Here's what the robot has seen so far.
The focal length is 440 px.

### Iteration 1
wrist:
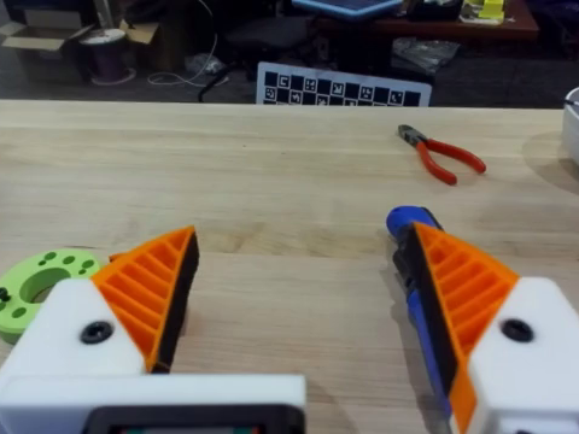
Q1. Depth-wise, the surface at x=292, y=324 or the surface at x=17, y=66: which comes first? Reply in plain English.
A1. The surface at x=292, y=324, I think.

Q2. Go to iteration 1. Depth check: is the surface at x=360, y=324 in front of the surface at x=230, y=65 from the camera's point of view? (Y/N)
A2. Y

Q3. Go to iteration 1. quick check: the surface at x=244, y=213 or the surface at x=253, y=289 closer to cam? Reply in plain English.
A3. The surface at x=253, y=289, by the look of it.


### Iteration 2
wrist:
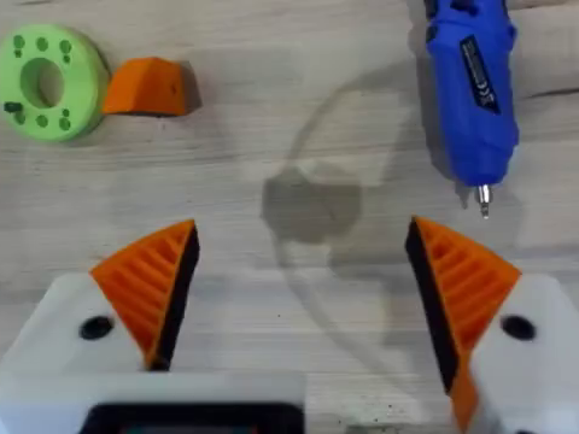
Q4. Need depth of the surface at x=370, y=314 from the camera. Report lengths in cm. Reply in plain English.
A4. Somewhere near 35.8 cm.

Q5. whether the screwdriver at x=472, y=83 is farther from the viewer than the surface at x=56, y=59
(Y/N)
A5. N

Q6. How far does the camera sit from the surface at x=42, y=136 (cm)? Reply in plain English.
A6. About 34.9 cm from the camera.

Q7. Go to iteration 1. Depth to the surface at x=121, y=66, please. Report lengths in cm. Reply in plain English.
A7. 313.9 cm, roughly.

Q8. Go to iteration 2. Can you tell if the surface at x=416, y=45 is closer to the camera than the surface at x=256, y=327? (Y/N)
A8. Y


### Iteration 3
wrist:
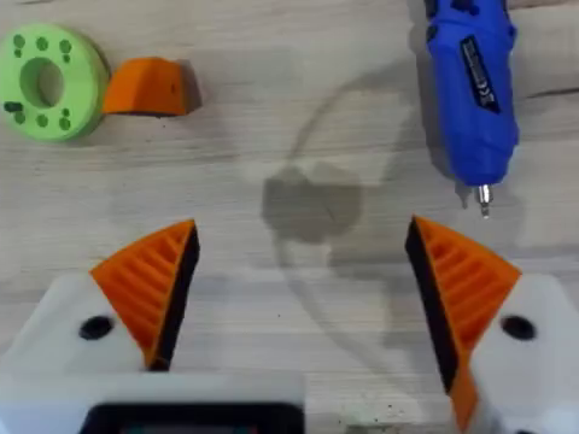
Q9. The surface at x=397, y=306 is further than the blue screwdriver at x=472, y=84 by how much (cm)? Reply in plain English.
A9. It's 8.0 cm farther away.

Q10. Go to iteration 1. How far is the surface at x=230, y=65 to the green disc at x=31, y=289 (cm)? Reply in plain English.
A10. Around 293.1 cm, point to point.


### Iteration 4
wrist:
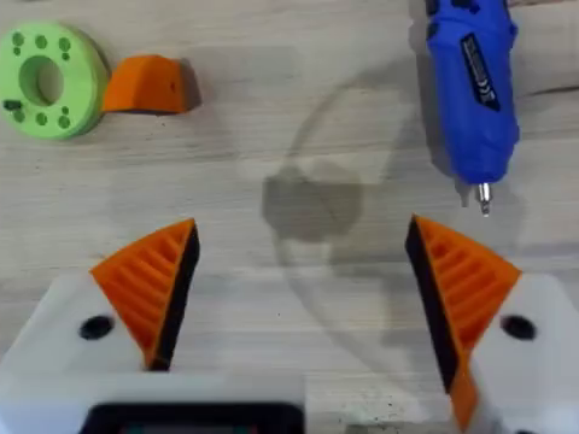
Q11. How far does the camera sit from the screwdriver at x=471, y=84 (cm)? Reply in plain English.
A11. I'd estimate 27.3 cm.

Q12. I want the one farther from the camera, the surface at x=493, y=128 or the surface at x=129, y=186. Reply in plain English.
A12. That would be the surface at x=129, y=186.

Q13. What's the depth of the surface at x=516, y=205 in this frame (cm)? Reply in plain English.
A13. 32.3 cm or so.

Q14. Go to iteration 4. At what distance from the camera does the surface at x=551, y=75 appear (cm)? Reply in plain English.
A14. Roughly 30.3 cm.

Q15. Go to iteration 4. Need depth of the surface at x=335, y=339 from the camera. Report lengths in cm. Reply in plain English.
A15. It's roughly 36.7 cm from the lens.

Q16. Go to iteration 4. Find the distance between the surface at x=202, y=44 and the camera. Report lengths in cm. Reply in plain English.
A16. 33.5 cm or so.

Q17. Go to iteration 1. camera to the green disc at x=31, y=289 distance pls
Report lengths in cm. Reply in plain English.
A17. 36.9 cm from the camera.

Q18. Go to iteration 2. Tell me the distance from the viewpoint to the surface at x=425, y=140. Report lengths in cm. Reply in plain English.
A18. That's 32.5 cm.

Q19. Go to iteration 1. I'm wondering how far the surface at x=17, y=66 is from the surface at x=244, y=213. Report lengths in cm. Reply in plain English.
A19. It's about 374.0 cm.

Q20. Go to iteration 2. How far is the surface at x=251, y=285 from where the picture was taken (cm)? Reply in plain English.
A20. The camera is 36.9 cm from the surface at x=251, y=285.

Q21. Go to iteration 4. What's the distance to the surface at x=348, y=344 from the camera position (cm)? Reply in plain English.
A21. Close to 36.6 cm.

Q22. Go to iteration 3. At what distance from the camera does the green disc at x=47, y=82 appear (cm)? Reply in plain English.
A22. That's 35.9 cm.

